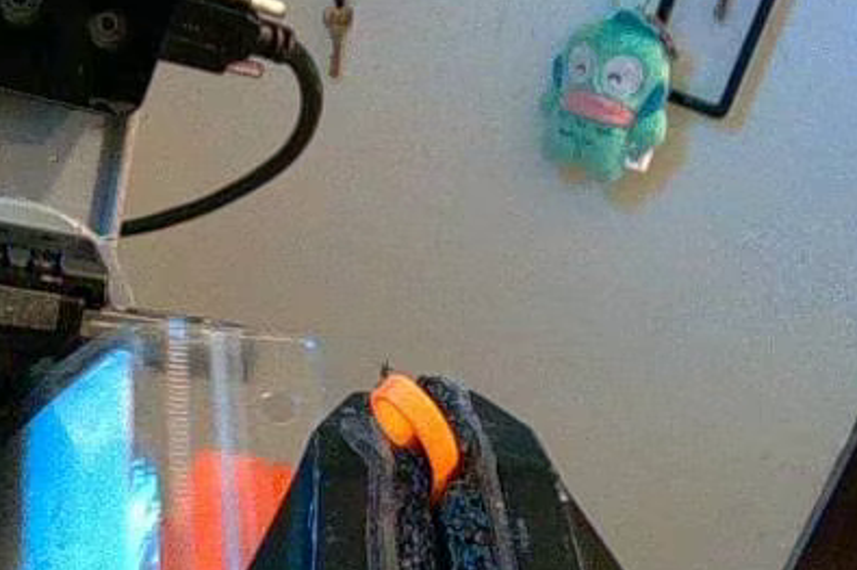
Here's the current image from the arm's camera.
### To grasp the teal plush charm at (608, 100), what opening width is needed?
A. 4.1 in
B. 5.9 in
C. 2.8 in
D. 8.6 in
C

